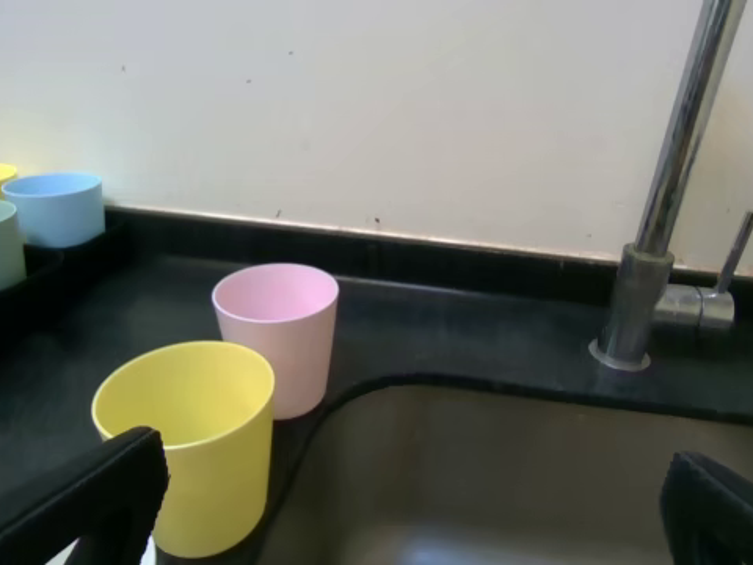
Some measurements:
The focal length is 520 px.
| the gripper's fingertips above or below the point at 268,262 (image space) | below |
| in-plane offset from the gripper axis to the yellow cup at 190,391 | left by 12 cm; down by 10 cm |
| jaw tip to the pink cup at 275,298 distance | 27 cm |
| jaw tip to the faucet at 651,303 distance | 34 cm |
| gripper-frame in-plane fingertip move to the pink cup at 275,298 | left by 10 cm; down by 10 cm |
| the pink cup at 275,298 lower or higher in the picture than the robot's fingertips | higher |
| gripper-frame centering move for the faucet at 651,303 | right by 17 cm; down by 11 cm |
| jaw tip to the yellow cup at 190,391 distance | 21 cm |
